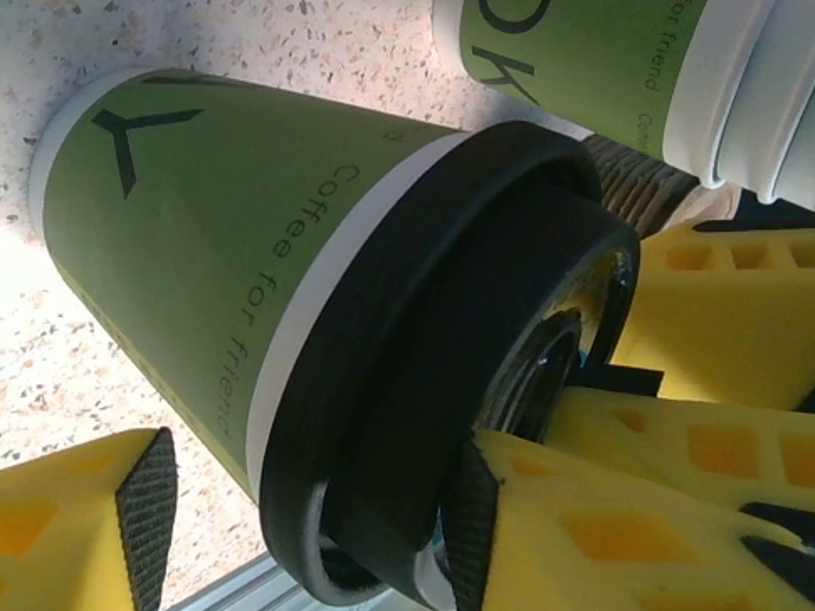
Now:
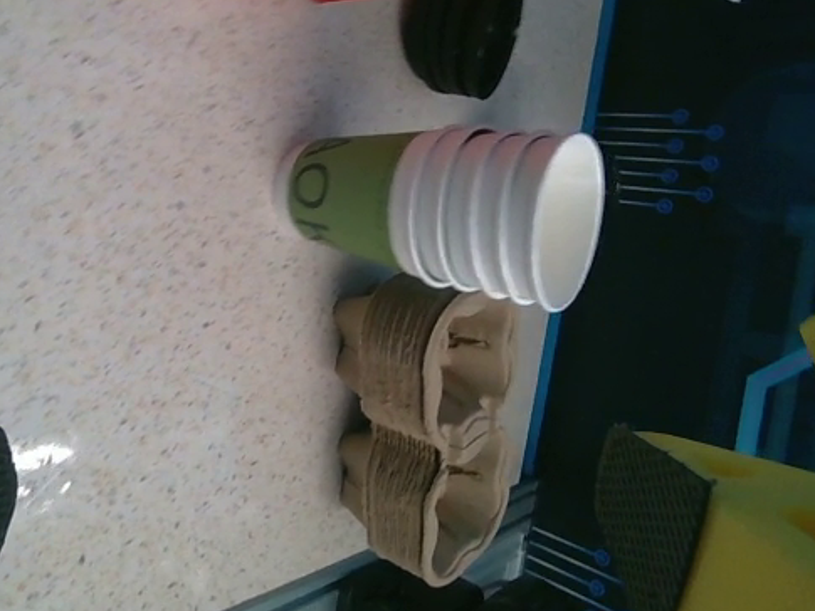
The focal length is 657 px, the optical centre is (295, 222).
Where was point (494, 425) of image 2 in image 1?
hidden
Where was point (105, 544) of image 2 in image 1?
hidden
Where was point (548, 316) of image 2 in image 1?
hidden
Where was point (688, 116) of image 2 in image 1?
out of view
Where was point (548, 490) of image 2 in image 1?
hidden
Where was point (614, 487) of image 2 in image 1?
on the gripper
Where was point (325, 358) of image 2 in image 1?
hidden
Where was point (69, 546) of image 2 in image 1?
hidden
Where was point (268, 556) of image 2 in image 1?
hidden
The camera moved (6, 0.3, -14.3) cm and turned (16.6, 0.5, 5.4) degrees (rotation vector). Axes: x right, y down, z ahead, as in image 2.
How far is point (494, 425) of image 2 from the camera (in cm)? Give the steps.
Same point in image 1: hidden, so can't triangulate
Depth by eye: about 46.5 cm
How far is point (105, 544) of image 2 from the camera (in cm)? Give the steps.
Same point in image 1: hidden, so can't triangulate
Depth by eye: about 34.8 cm
